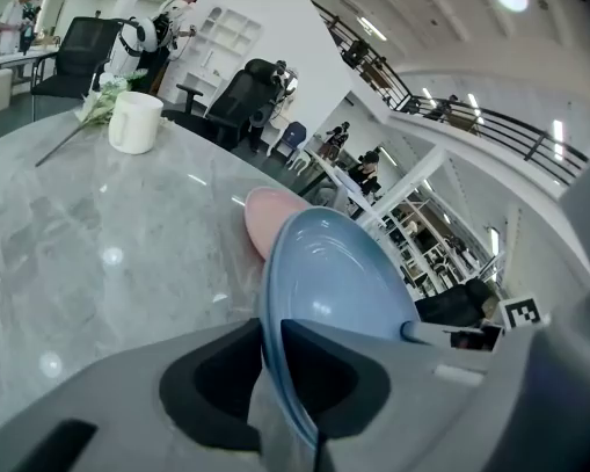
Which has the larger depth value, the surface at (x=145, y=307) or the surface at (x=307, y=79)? surface at (x=307, y=79)
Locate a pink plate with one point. (x=268, y=217)
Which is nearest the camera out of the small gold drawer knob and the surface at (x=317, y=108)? no small gold drawer knob visible
